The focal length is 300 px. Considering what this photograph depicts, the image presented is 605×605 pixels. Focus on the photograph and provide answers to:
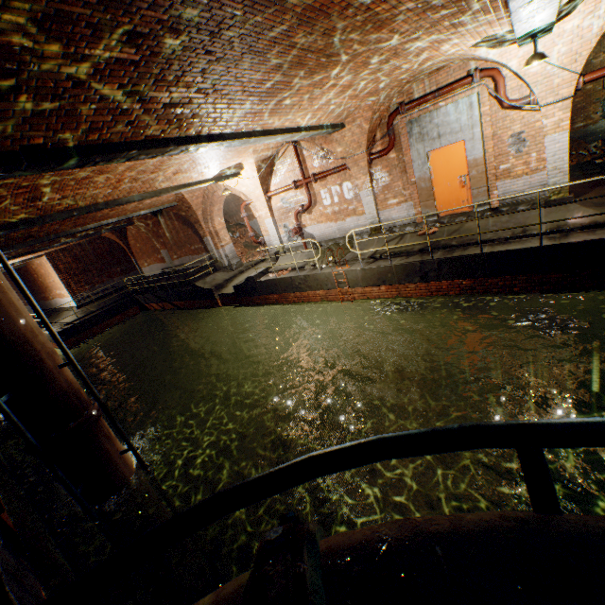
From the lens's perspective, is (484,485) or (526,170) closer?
(484,485)

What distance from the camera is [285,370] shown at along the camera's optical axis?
14680 mm

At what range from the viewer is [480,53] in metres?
6.96

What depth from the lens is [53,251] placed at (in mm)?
19500

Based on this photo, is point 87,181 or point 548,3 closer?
point 548,3

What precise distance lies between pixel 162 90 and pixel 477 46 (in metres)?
6.97

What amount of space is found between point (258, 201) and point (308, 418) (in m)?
9.65

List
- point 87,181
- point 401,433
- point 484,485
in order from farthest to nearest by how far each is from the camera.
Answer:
point 484,485
point 87,181
point 401,433

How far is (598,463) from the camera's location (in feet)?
23.7

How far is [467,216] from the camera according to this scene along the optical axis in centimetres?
975

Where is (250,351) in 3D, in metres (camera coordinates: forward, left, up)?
(16.75, 2.85, -2.70)

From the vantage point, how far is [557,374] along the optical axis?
845cm

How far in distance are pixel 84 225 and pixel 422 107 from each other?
43.4 ft

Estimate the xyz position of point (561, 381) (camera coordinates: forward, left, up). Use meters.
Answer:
(8.46, -7.26, -2.21)

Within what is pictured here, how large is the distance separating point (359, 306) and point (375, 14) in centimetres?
824

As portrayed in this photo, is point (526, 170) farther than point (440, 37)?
Yes

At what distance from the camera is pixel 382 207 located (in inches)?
441

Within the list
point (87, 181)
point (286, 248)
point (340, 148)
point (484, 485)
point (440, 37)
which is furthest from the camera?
point (286, 248)

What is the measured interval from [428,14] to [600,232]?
246 inches

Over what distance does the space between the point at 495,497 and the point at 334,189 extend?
1089cm

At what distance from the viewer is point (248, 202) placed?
47.2 ft

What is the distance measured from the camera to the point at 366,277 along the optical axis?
33.7 ft

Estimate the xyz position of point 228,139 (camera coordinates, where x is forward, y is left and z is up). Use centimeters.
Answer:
(586, 144, 316)
